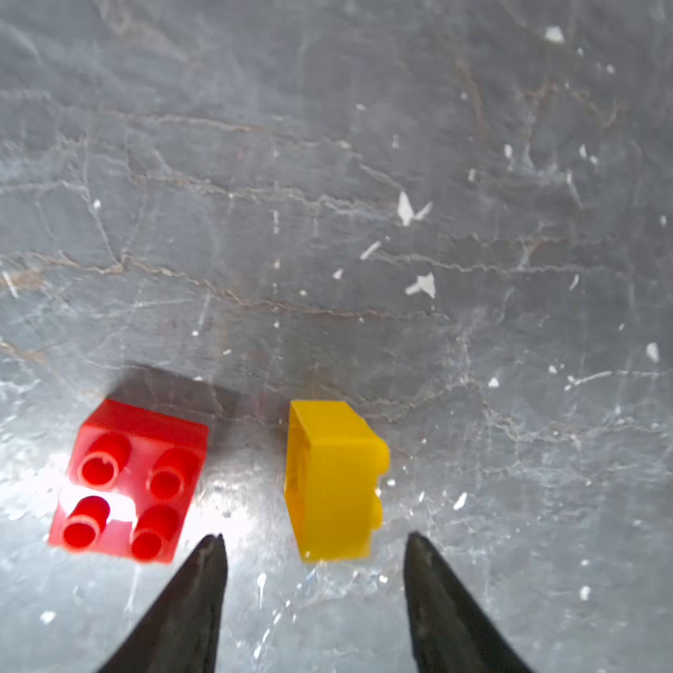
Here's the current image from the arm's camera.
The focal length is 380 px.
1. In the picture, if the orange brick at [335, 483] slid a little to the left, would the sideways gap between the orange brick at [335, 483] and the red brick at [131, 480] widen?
No.
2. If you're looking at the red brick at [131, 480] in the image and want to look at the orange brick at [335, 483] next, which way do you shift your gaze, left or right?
Right.
